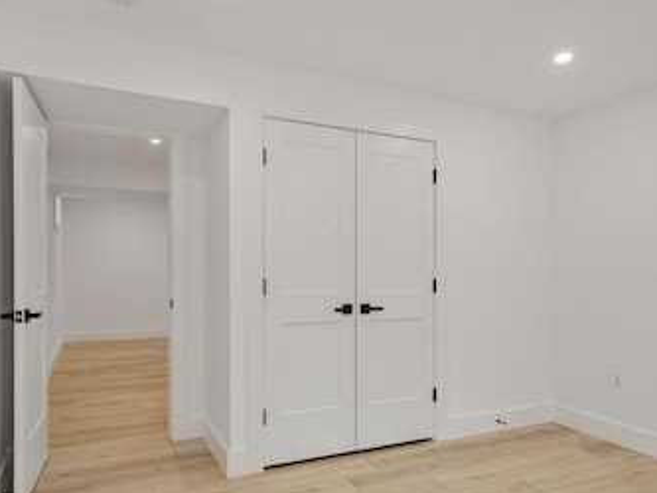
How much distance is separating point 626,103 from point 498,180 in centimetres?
97

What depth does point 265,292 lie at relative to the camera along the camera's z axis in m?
2.74

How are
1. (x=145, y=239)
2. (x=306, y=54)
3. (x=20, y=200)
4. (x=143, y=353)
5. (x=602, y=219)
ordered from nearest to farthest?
(x=20, y=200) < (x=306, y=54) < (x=602, y=219) < (x=143, y=353) < (x=145, y=239)

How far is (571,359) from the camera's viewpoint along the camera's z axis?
11.5 ft

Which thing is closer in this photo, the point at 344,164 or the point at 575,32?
the point at 575,32

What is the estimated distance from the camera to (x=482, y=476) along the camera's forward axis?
2591mm

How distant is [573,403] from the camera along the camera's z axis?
345 cm

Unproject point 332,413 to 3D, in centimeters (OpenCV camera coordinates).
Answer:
(3, 107, 287)

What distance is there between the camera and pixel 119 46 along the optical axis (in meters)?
2.45

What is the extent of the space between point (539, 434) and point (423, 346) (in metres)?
1.14

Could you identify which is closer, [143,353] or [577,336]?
[577,336]

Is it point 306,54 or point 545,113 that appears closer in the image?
point 306,54

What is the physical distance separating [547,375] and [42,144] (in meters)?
3.92

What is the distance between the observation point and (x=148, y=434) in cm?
329

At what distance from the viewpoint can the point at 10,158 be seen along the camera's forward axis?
2721 mm

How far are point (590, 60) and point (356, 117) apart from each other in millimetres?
1428

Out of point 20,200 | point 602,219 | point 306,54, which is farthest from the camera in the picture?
point 602,219

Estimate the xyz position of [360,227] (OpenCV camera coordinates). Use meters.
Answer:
(0.22, -0.11, 3.01)

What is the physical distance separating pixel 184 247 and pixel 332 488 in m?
1.91

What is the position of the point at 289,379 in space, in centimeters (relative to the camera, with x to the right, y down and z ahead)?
(-24, 83, 279)

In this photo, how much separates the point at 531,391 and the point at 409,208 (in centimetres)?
180

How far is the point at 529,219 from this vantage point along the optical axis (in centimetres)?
361

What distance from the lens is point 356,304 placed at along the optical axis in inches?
117
